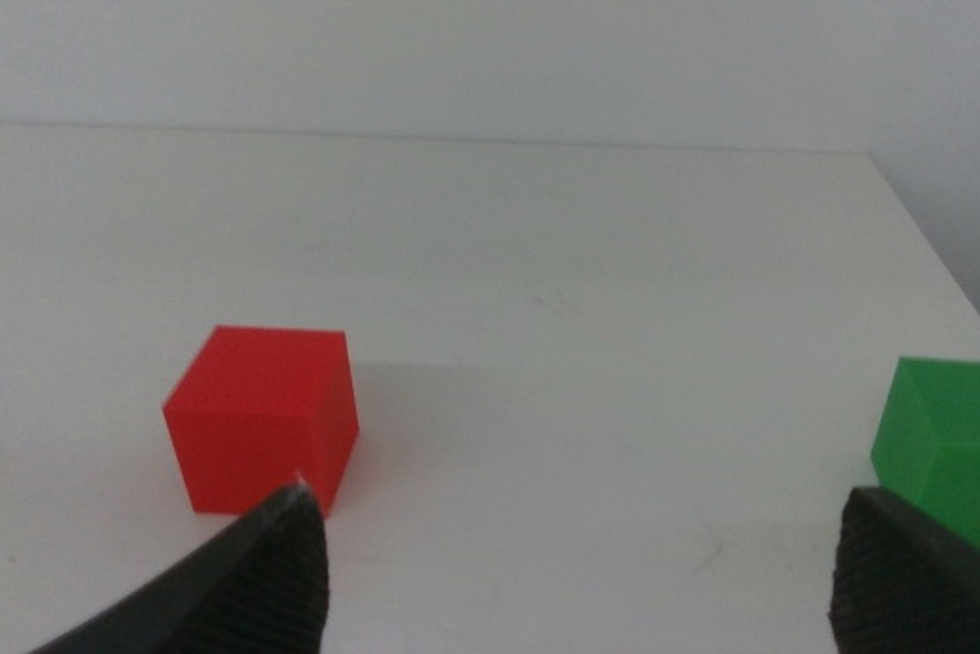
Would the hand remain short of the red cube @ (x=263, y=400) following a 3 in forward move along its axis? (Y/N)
Y
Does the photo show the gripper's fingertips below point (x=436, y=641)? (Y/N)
N
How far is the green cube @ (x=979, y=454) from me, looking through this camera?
11.2 in
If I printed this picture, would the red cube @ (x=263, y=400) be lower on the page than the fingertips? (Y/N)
N
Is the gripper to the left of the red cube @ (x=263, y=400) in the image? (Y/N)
N
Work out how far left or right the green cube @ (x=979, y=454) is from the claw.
right: 5.5 in
